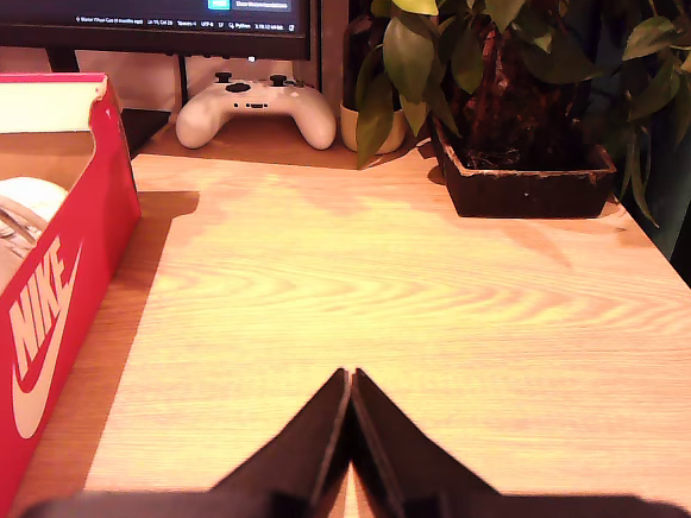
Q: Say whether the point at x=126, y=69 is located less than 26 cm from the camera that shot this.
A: no
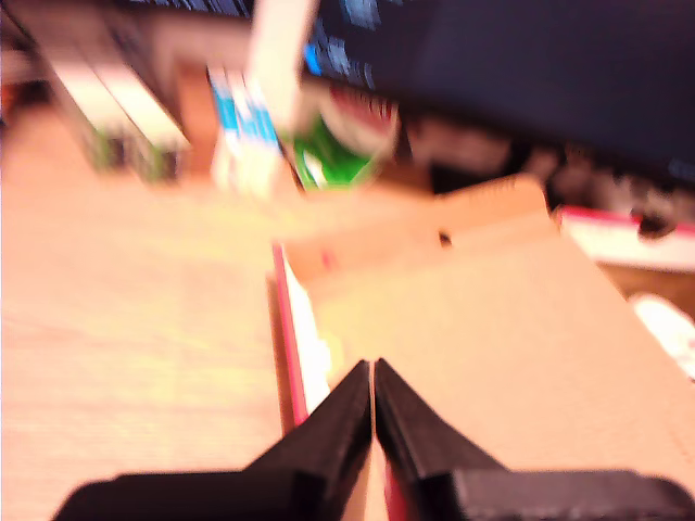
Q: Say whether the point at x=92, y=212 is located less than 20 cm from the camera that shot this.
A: no
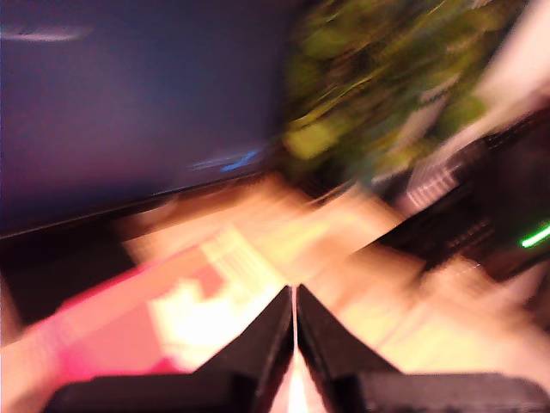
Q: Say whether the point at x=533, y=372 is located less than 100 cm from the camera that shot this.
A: yes
